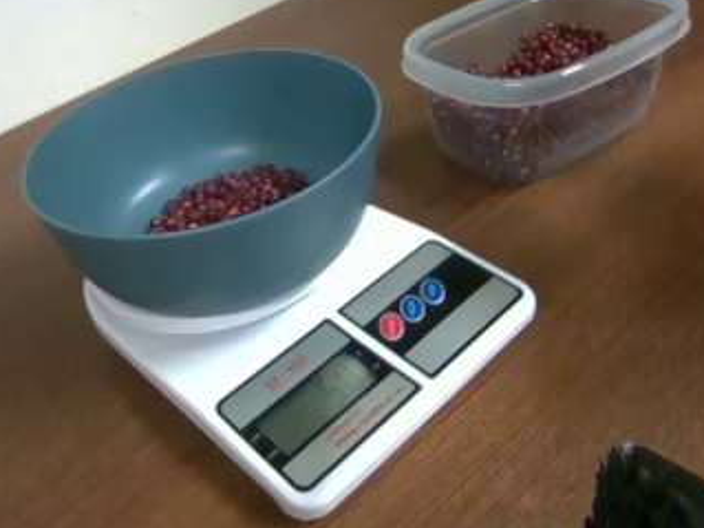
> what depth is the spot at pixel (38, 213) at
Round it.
28 centimetres
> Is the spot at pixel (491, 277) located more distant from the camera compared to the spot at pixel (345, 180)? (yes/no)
yes
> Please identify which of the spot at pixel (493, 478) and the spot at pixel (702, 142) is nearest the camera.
the spot at pixel (493, 478)
